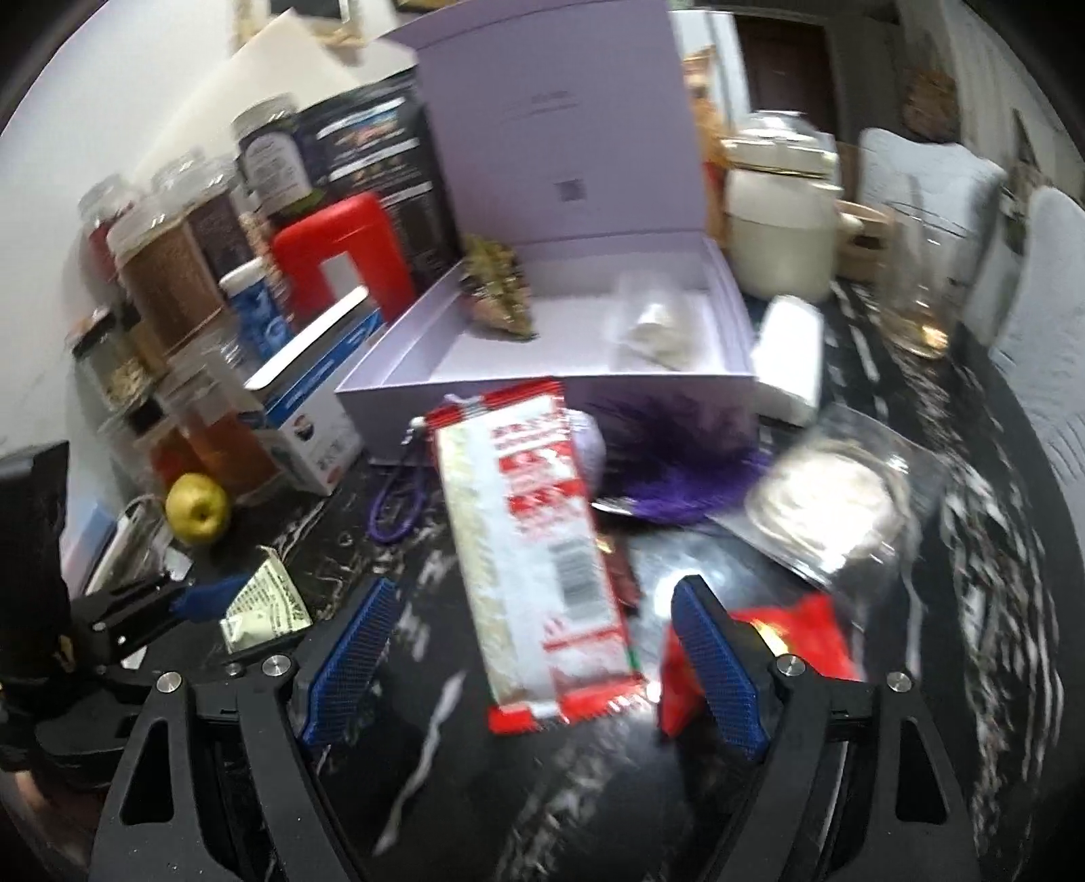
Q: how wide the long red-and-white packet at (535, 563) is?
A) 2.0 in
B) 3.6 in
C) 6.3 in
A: A
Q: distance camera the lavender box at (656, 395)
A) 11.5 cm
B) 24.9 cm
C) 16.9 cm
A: C
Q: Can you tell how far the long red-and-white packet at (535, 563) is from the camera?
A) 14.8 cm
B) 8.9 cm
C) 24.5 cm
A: A
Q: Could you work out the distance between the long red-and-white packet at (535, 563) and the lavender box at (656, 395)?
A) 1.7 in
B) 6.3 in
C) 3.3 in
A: C
